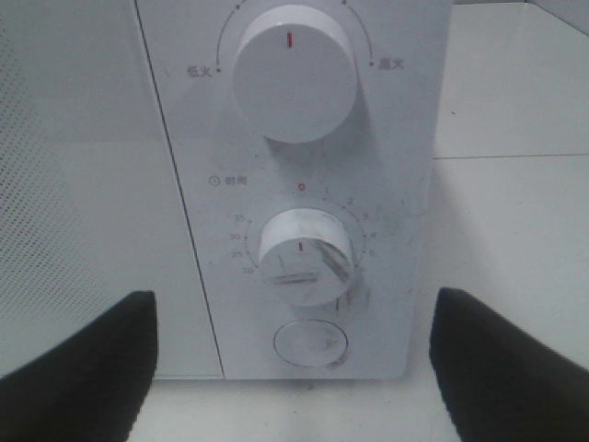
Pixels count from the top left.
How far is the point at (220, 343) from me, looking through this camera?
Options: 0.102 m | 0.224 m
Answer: 0.224 m
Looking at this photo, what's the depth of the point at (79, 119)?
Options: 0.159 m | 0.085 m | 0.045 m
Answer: 0.159 m
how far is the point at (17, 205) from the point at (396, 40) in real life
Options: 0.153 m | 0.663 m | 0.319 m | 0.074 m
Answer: 0.153 m
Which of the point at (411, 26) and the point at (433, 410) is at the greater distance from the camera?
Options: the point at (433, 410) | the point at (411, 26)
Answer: the point at (433, 410)
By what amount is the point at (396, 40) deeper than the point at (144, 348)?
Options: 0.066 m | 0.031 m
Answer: 0.031 m
